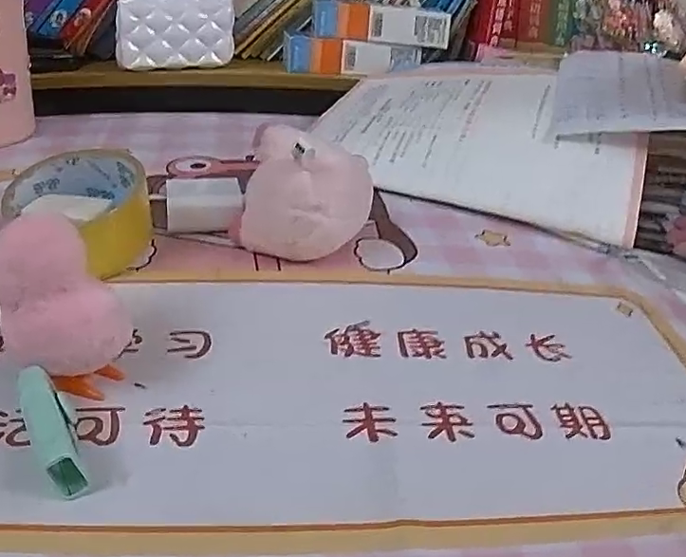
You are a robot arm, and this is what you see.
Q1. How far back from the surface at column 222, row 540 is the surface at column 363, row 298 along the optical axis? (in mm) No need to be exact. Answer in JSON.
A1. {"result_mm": 166}

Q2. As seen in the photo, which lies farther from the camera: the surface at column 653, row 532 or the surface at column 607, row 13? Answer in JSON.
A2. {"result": "surface at column 607, row 13"}

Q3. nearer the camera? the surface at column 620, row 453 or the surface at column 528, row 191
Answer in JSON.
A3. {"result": "surface at column 620, row 453"}

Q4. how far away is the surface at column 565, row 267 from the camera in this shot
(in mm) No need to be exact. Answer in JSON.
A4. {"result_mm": 490}

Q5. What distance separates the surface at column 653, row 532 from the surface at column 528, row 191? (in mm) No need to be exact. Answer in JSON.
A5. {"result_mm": 313}

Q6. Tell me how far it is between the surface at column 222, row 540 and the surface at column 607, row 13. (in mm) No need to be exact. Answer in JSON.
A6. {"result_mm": 734}

